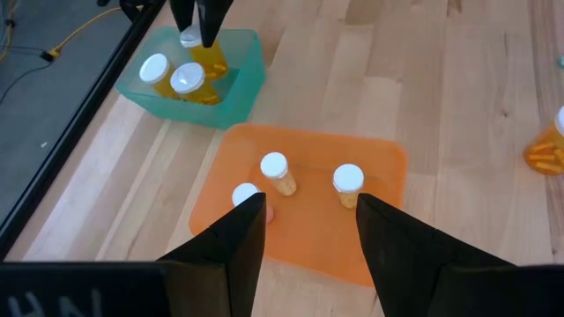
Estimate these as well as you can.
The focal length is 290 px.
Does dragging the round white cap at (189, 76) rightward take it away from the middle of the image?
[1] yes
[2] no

[2] no

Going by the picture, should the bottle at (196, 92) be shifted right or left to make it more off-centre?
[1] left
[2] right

[1] left

